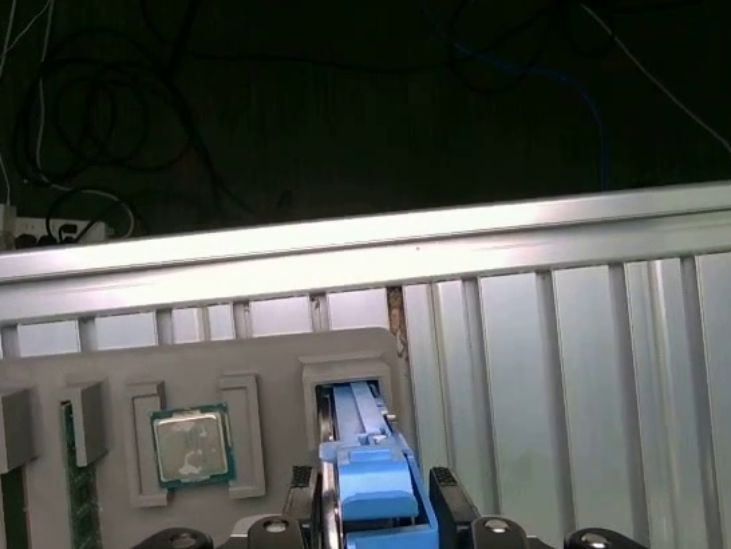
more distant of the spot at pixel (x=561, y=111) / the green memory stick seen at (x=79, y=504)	the spot at pixel (x=561, y=111)
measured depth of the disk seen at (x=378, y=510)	11.8cm
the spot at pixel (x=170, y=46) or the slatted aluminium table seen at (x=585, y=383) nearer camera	the slatted aluminium table seen at (x=585, y=383)
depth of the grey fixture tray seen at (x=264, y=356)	26.3cm
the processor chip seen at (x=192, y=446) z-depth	24.7cm
